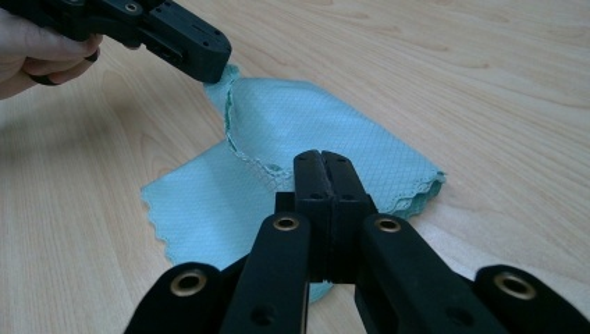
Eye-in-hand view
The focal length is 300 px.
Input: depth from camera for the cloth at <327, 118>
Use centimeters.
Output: ~16.7 centimeters.
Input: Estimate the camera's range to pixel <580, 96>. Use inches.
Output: ~7.3 inches.
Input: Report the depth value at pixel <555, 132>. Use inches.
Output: ~6.8 inches.
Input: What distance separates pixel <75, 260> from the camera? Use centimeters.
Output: ~18.1 centimeters.
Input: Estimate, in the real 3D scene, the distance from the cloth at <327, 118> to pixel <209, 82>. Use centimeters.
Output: ~6.8 centimeters.
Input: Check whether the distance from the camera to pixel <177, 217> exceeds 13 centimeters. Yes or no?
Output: Yes.
